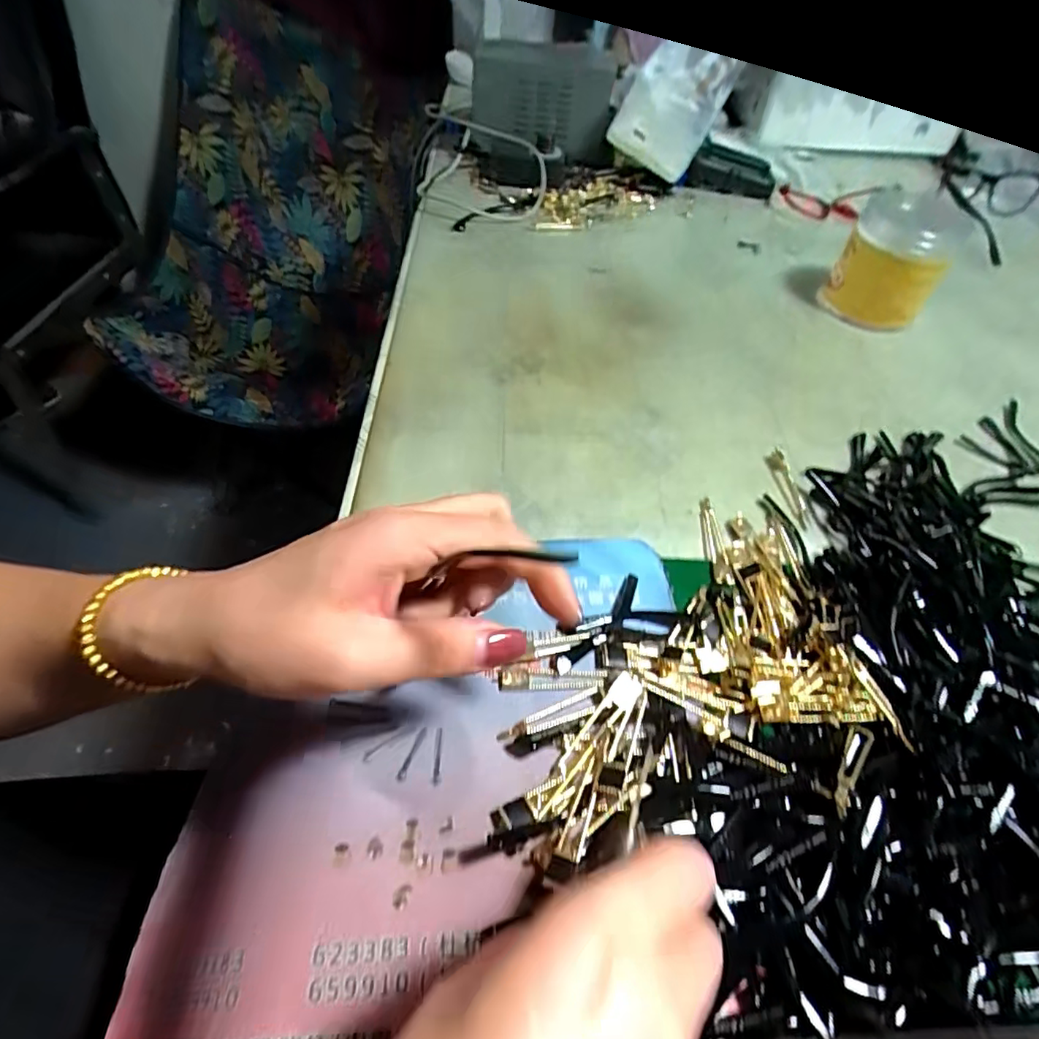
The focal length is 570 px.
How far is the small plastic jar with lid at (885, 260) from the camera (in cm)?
52.5
